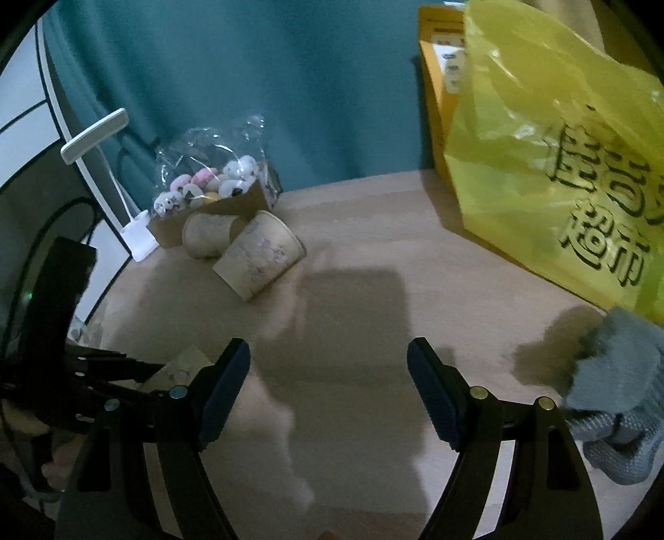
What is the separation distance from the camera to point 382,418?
14.9cm

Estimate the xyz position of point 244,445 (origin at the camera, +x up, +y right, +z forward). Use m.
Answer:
(-0.132, -0.065, 0.157)

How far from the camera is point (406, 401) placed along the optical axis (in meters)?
0.15

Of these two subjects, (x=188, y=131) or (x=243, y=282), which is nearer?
(x=243, y=282)

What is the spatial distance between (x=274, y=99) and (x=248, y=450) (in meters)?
0.47

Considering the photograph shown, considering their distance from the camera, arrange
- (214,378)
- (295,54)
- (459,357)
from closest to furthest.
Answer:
(214,378), (459,357), (295,54)

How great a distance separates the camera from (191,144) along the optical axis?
0.35 metres

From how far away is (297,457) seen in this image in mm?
143

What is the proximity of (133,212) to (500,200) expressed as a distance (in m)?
0.70

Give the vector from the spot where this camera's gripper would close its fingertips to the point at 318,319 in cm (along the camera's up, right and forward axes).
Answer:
(-0.5, -1.0, 9.9)

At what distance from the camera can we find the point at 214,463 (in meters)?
0.15

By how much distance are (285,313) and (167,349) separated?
158 millimetres

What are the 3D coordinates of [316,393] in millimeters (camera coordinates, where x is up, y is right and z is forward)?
(-91, -9, 177)

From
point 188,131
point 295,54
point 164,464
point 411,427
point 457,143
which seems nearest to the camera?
point 164,464

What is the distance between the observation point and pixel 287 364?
202 mm

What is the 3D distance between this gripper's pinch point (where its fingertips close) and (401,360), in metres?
0.08

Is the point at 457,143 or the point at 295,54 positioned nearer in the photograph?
the point at 457,143

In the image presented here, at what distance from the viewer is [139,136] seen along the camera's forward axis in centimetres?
36.6

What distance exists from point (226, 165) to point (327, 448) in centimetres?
42.4

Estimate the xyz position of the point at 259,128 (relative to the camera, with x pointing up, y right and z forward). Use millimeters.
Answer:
(249, -120, 381)

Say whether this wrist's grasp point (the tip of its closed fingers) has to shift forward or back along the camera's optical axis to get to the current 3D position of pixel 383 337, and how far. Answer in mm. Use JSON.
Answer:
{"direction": "forward", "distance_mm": 67}

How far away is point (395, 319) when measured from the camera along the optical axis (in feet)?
0.67

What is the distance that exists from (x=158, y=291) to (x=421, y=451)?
41.0 centimetres

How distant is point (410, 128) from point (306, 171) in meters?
0.20

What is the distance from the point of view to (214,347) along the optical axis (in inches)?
9.29

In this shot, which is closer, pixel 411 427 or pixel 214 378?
pixel 214 378

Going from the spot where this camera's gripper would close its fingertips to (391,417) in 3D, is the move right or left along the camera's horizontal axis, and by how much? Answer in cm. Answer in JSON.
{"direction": "right", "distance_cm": 4.2}
